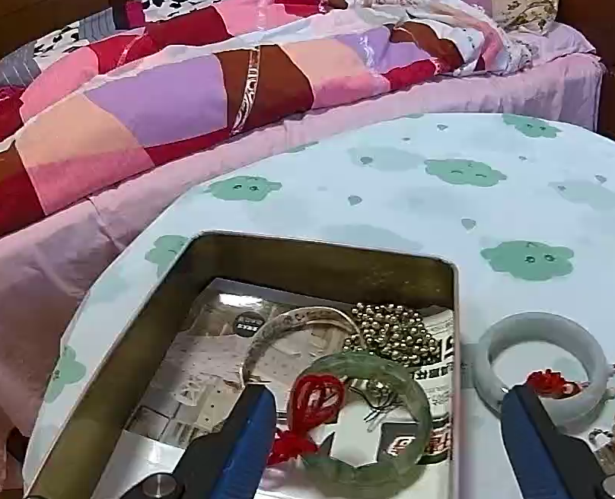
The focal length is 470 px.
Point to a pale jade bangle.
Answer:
[540,361]

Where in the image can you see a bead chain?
[391,329]

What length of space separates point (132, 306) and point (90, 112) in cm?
61.3

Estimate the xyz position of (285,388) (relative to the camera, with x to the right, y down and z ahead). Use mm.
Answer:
(-12, 69, 229)

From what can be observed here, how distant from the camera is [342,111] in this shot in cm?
94.4

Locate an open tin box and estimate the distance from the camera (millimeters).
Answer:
(116,393), 200 millimeters

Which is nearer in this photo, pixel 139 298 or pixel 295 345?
pixel 295 345

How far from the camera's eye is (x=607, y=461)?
0.557ft

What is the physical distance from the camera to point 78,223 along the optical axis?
703 millimetres

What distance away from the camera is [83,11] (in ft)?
8.42

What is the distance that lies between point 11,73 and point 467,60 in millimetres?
1475

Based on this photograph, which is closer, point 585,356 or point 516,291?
point 585,356

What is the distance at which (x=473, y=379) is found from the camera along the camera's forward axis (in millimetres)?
221

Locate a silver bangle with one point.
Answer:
(294, 323)

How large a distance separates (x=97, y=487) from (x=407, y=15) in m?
1.40

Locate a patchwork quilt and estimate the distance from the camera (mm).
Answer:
(197, 104), 814 mm

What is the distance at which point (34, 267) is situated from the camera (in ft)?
2.19

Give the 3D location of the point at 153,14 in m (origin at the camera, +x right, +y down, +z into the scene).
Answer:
(-0.694, -0.998, 1.754)

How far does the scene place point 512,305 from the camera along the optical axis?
0.27m

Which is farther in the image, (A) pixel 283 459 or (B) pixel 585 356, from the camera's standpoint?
(B) pixel 585 356

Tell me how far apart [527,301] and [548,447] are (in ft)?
0.68

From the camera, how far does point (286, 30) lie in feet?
3.50
